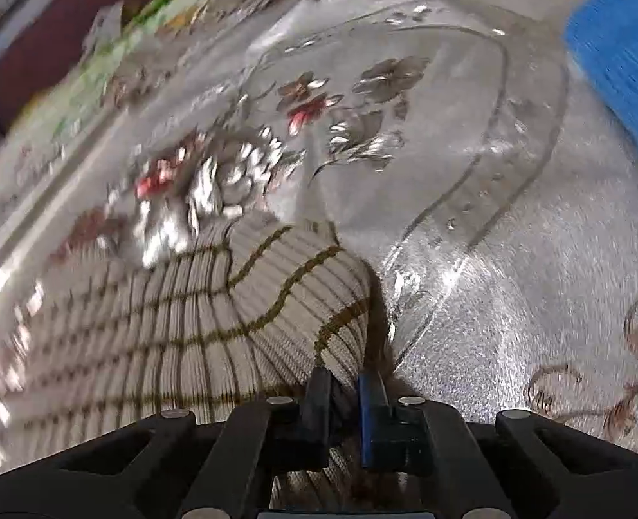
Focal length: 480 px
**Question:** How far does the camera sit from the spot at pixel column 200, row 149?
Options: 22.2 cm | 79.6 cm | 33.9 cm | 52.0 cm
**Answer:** 33.9 cm

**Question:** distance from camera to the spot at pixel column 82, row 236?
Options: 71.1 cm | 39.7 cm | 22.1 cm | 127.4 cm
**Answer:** 39.7 cm

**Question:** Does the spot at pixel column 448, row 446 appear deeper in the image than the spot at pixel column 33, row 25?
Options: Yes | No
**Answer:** No

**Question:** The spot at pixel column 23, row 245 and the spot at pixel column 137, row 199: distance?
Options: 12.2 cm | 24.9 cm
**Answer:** 24.9 cm

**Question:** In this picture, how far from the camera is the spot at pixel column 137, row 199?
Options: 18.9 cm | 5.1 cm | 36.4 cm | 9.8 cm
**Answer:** 36.4 cm

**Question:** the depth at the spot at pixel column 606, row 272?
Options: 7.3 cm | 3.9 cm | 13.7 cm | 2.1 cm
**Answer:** 13.7 cm

